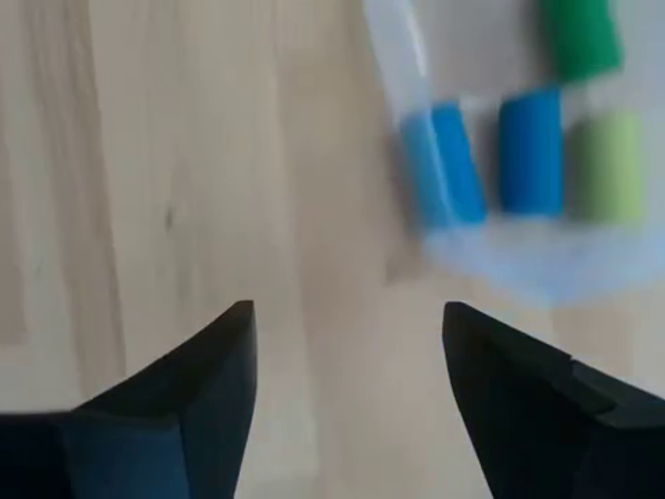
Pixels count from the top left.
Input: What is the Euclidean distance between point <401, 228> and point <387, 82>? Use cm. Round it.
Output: 8 centimetres
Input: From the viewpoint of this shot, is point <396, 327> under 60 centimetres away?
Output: yes
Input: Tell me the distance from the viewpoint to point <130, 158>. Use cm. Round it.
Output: 23 centimetres
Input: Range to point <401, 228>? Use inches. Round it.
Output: 10 inches
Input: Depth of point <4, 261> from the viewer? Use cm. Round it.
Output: 22 centimetres
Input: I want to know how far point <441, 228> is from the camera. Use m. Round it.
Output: 0.24 metres
